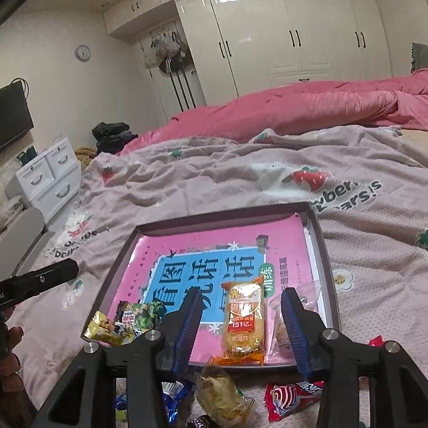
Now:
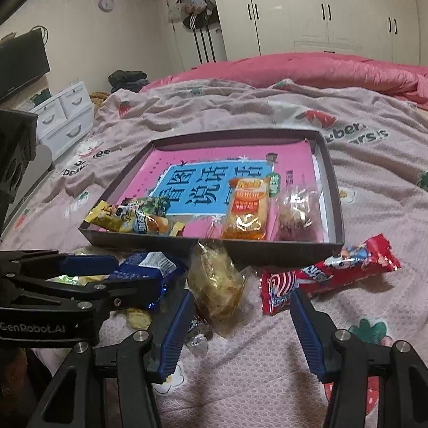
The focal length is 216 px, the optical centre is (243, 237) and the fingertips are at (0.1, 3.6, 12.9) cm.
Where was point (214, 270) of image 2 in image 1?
[220, 399]
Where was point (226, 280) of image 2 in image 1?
[232, 405]
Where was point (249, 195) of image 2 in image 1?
[243, 308]
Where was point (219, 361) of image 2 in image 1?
out of view
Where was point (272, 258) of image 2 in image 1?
[273, 371]
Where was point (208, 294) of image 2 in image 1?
[217, 415]
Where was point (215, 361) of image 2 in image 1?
out of view
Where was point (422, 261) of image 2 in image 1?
[422, 344]
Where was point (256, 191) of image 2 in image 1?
[250, 301]
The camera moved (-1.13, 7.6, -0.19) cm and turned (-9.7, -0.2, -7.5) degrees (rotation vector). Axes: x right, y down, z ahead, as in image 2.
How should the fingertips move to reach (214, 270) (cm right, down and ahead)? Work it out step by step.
Same point in image 1: (220, 399)
Lens distortion: too large to triangulate
Depth by eye ≈ 15.8 cm
Right of the camera = (x − centre x) × depth ÷ focal length = (214 − 243) × 15.8 ÷ 216 = -2.1 cm
Down from the camera = (y − centre y) × depth ÷ focal length = (270 − 237) × 15.8 ÷ 216 = 2.4 cm
From the fingertips = (right, down, depth) − fingertips = (-2.1, 2.4, 15.8) − (0.1, 3.6, 12.9) = (-2.2, -1.2, 2.9) cm
Between the fingers? no
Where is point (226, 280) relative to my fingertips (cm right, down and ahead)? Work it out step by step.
Same point in image 1: (232, 405)
Lens distortion: too large to triangulate
Depth by eye ≈ 15.5 cm
Right of the camera = (x − centre x) × depth ÷ focal length = (226 − 243) × 15.5 ÷ 216 = -1.2 cm
Down from the camera = (y − centre y) × depth ÷ focal length = (280 − 237) × 15.5 ÷ 216 = 3.1 cm
From the fingertips = (right, down, depth) − fingertips = (-1.2, 3.1, 15.5) − (0.1, 3.6, 12.9) = (-1.3, -0.5, 2.6) cm
Between the fingers? no
